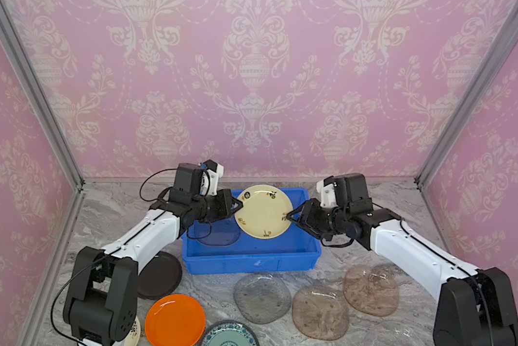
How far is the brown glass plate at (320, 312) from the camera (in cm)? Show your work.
Edge pixels: (320, 283), (320, 341)
True size ~ 15.3 cm
Size in pixels = 341 - 283 = 58 px
Focal length ~ 360 px
Distance = focal length * true size / size in pixels = 360 * 15.3 / 58 = 95.0 cm
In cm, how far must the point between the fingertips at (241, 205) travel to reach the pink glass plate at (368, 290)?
41.7
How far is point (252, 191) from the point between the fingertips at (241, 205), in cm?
4.9
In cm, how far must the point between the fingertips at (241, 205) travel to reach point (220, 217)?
10.8
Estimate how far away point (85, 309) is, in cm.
53.2
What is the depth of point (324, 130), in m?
1.122
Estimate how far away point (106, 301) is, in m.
0.526
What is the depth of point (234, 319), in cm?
92.6
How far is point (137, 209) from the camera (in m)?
1.161
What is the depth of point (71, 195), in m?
1.273
